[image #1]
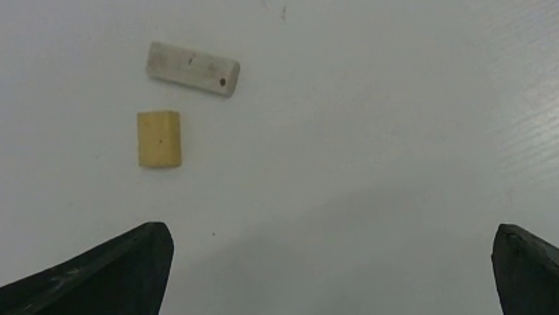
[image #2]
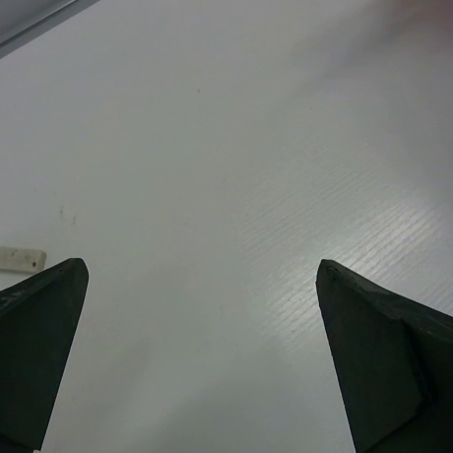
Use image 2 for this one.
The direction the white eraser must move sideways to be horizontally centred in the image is right.
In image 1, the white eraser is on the left.
